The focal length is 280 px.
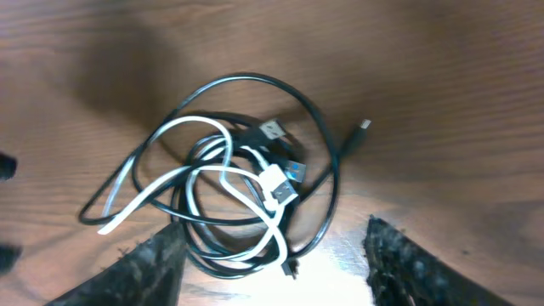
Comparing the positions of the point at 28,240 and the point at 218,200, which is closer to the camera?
the point at 218,200

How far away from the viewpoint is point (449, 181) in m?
0.180

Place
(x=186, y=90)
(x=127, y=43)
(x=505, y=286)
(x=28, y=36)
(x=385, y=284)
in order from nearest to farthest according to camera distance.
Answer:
(x=385, y=284), (x=505, y=286), (x=186, y=90), (x=127, y=43), (x=28, y=36)

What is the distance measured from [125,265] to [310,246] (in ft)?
0.508

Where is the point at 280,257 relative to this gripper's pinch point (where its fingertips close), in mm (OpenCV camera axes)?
(8, 40, 98)

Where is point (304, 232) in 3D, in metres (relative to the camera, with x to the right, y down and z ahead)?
(0.026, 0.059, 0.202)

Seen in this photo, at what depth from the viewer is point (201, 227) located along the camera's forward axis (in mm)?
225

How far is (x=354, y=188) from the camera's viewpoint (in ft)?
0.643

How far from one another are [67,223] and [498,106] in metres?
0.367

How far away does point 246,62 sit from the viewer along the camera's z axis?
229 mm

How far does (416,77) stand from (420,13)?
1.88 inches

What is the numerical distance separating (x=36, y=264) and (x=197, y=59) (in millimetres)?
256

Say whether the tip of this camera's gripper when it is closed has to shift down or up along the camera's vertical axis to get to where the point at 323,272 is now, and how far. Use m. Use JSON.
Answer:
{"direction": "down", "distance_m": 0.051}

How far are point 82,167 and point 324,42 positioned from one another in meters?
0.249

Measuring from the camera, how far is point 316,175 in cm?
20.4

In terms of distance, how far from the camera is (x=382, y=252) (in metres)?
0.078

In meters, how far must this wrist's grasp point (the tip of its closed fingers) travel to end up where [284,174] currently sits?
0.092

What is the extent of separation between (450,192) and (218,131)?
0.173m

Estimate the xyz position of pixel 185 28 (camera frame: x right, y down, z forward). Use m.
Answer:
(-0.076, -0.112, 0.249)

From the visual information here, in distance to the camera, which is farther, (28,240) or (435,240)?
(28,240)

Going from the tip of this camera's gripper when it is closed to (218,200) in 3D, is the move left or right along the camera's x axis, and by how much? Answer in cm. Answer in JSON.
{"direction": "left", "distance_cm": 4.1}

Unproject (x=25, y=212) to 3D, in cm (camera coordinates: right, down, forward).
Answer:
(-24.9, 6.2, 27.9)

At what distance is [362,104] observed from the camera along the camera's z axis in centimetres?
20.0

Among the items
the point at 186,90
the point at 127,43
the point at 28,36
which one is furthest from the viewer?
the point at 28,36

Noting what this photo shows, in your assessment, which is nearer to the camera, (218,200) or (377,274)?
(377,274)

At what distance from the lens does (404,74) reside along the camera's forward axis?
0.194 metres

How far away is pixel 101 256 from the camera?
24.9 cm
